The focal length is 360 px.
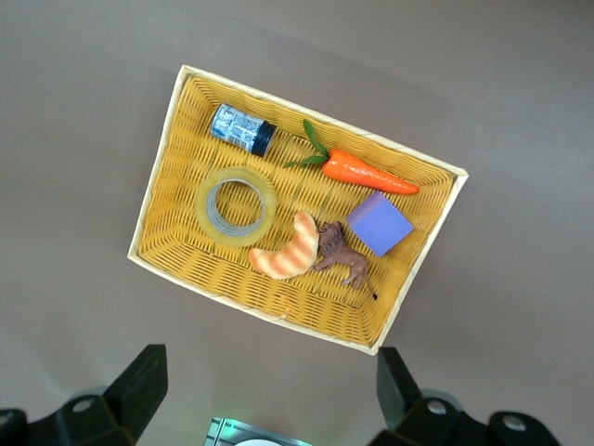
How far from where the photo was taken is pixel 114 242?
571 mm

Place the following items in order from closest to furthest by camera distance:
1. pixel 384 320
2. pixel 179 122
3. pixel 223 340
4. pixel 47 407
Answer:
pixel 179 122 < pixel 384 320 < pixel 223 340 < pixel 47 407

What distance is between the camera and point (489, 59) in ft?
1.59

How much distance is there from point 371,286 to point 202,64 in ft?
1.33

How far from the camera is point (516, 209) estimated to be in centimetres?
53.0

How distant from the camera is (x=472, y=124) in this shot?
0.51 metres

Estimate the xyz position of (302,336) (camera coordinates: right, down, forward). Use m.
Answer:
(0.005, 0.186, 0.596)

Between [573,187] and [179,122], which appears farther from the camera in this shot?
[573,187]

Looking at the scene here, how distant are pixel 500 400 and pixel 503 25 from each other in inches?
23.05

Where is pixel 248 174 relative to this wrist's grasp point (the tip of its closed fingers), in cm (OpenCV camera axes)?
(-5.8, -12.7, 31.8)

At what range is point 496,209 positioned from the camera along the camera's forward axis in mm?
532

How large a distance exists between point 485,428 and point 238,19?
53.0 cm

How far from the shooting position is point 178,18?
1.603 feet

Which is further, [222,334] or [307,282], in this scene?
[222,334]

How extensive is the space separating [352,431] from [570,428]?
372mm

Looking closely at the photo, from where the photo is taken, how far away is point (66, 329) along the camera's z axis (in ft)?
2.01

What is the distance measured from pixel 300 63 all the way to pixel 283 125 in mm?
90

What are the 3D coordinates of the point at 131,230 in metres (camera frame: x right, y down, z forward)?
(-0.265, 0.010, 0.565)

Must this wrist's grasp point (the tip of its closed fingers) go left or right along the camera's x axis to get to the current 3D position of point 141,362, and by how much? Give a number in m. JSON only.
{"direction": "left", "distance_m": 0.047}

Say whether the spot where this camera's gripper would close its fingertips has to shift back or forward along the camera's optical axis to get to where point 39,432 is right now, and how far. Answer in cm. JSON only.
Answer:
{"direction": "back", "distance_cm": 6.3}

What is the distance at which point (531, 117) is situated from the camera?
1.640 ft

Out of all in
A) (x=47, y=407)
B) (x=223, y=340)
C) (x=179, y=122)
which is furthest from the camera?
(x=47, y=407)

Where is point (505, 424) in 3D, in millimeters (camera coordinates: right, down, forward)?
(55, 53, 95)

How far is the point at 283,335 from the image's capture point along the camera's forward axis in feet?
1.96

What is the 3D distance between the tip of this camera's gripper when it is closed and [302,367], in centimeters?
48.3

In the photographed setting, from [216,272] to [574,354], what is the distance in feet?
1.94

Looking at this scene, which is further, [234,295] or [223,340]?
[223,340]
